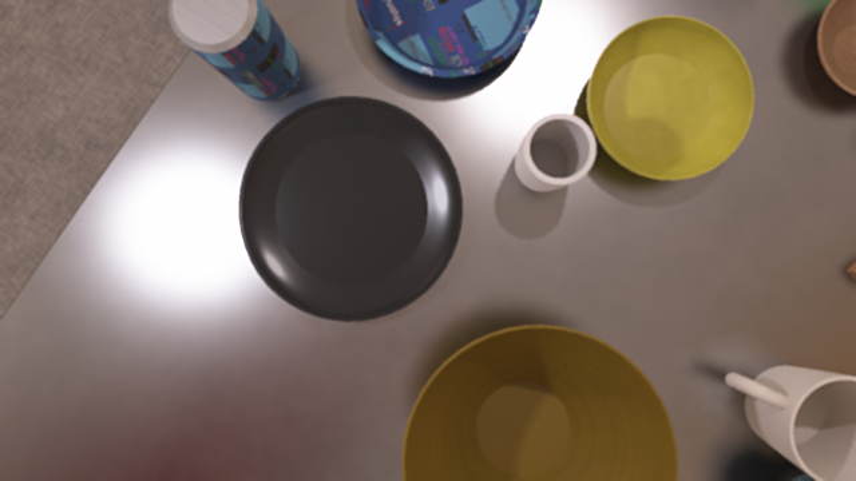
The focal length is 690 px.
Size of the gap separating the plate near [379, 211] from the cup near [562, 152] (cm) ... 4.4
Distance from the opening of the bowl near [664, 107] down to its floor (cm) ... 3.0
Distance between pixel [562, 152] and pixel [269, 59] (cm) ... 22.5
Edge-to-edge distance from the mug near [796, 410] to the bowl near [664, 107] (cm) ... 14.2
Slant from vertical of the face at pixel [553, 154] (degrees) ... 90
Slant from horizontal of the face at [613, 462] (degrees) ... 57
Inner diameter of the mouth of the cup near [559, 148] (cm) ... 4.0
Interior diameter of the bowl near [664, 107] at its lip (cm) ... 11.6
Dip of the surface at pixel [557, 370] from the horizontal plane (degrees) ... 56
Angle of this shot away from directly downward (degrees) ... 2
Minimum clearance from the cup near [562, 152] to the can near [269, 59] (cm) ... 17.6
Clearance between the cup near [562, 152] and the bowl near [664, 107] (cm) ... 1.2
